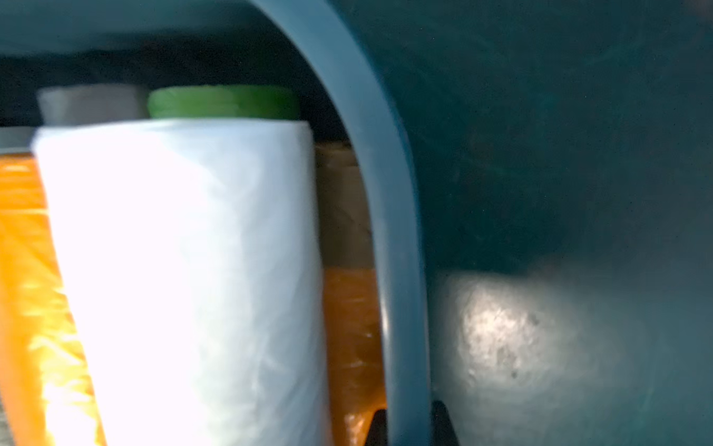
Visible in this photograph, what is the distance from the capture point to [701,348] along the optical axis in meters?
0.106

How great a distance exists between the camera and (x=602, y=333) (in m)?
0.116

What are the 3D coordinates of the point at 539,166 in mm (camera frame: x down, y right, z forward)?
(-17, 61, 112)

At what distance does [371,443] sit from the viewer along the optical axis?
0.251 feet

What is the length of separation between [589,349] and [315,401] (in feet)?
0.339

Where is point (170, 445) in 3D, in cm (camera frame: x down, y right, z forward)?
(3.6, -3.2, 6.4)

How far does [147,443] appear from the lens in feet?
0.211

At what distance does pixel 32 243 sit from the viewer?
78 mm

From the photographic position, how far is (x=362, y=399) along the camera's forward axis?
8.5 cm

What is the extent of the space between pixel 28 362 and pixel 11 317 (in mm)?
10

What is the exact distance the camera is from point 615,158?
0.104 meters

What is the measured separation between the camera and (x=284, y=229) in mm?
64

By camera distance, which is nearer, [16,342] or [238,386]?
[238,386]

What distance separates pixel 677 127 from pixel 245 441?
13.4 centimetres

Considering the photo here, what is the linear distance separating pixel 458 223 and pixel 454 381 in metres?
0.062

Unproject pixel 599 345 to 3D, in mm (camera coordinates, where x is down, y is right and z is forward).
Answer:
(41, 87, 117)

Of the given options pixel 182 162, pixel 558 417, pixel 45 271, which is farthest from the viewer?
pixel 558 417

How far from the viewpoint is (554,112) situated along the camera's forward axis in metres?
0.107

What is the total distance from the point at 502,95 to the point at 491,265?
5.4 cm

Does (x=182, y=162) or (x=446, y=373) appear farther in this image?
(x=446, y=373)

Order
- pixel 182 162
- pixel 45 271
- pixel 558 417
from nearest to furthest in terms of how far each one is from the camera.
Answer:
pixel 182 162, pixel 45 271, pixel 558 417

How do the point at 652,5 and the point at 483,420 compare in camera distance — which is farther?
the point at 483,420

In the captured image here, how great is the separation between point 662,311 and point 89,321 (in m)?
0.154
